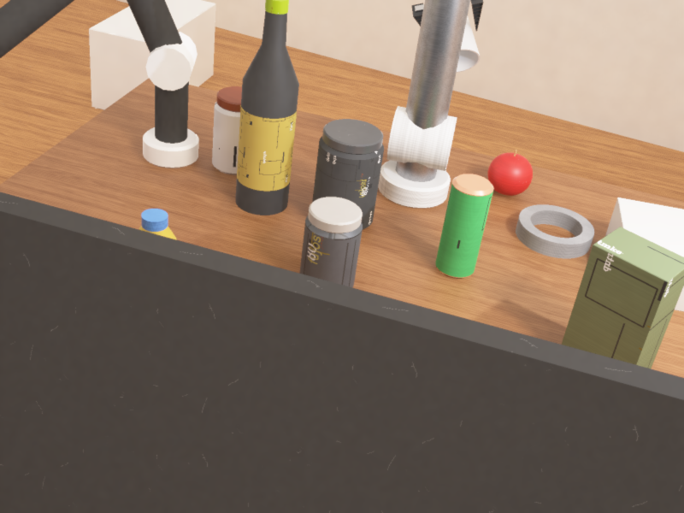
How far does point <669, 217> sit from the jar at <350, 164>? (in metres)
Answer: around 0.5 metres
distance camera the bottle at <268, 120>
(in metres)
Answer: around 1.2 metres
Depth estimate for point <522, 323>, please. (in metres)
Answer: around 1.1 metres
What distance is the jar at <350, 164> from the camera at? (in metres)
Answer: around 1.2 metres
The bottle at <268, 120> and point <198, 101>: distance? (in metres)
Answer: around 0.4 metres
